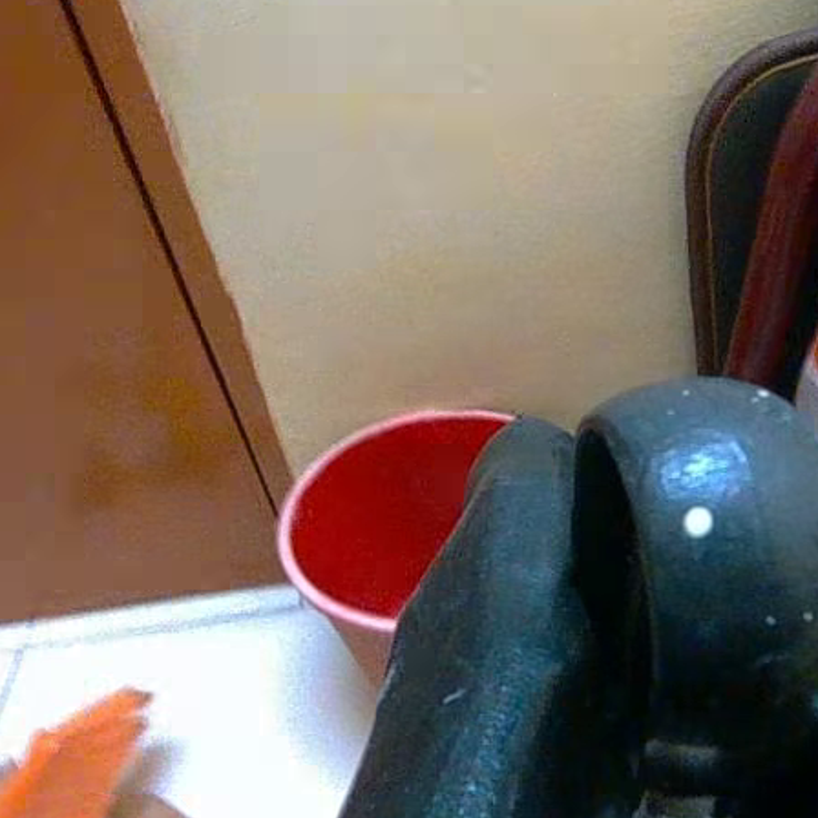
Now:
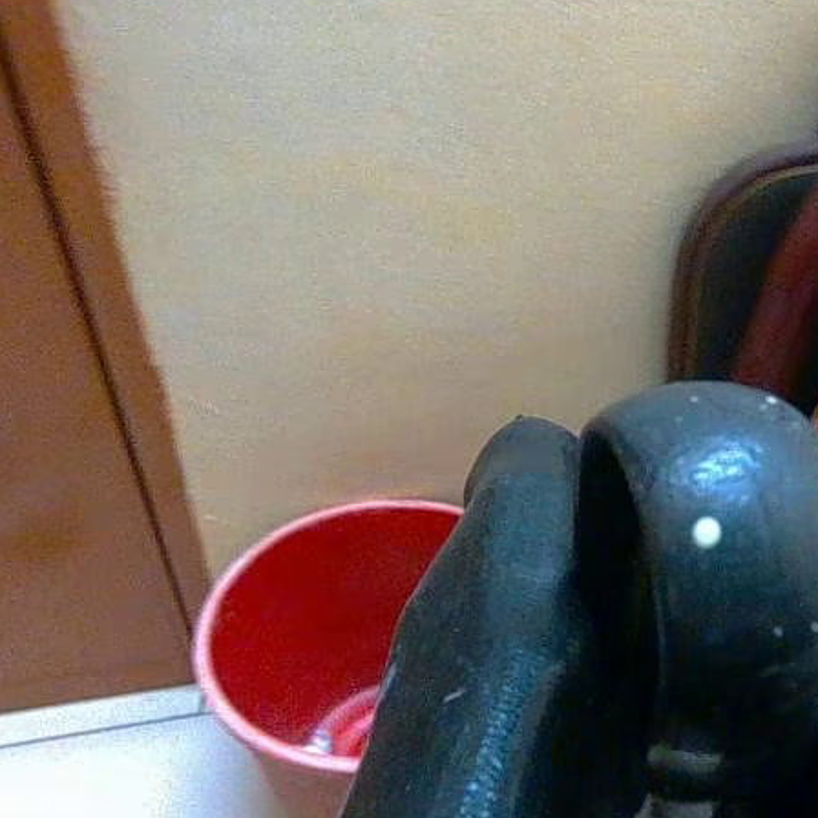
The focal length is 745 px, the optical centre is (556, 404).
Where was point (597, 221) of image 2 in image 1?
[608, 131]
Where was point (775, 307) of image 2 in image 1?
[777, 199]
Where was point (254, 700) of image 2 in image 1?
[335, 581]
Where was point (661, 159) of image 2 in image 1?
[664, 64]
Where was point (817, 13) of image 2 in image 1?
out of view
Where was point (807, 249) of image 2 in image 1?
[803, 136]
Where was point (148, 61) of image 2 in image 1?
[190, 18]
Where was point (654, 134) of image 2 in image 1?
[654, 39]
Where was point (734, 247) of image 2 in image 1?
[739, 144]
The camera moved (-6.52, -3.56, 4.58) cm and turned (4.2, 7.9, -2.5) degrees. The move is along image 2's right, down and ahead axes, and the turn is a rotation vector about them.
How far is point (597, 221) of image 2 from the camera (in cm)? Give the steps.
Match in image 1: (608, 131)
Lens distortion: small
Corrected for the turn = (608, 131) rotated by (-4.2, -7.9, 2.5) degrees = (515, 192)
Parallax in x = 515 − 597 = -82 px
Pixels from centre = 515 − 556 = -41 px
Depth = (focal length × move right − pixels from centre × move ahead) ÷ parallax = (745 × (-6.52) − (-41) × 4.58) ÷ (-82) = (-4857.4 − (-187.78)) ÷ (-82) = -4669.62 ÷ (-82) = 56.9 cm
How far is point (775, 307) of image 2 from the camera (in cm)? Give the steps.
Match in image 1: (777, 199)
Lens distortion: small
Corrected for the turn = (777, 199) rotated by (-4.2, -7.9, 2.5) degrees = (673, 269)
Parallax in x = 673 − 775 = -102 px
Pixels from centre = 673 − 556 = 117 px
Depth = (focal length × move right − pixels from centre × move ahead) ÷ parallax = (745 × (-6.52) − 117 × 4.58) ÷ (-102) = (-4857.4 − 535.86) ÷ (-102) = -5393.26 ÷ (-102) = 52.9 cm
